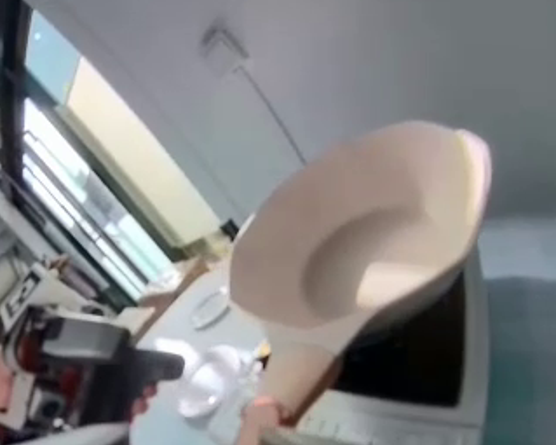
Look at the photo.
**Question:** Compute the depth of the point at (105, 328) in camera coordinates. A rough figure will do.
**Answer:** Roughly 5 in from the viewpoint.

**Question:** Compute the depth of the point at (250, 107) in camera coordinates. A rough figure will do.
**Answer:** Roughly 28 in from the viewpoint.

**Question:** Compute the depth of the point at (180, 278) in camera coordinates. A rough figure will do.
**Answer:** Roughly 51 in from the viewpoint.

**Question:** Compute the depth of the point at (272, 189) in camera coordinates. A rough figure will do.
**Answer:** Roughly 32 in from the viewpoint.

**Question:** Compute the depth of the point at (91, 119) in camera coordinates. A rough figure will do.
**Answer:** Roughly 55 in from the viewpoint.

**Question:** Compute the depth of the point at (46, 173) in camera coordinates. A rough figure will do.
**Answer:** Roughly 75 in from the viewpoint.

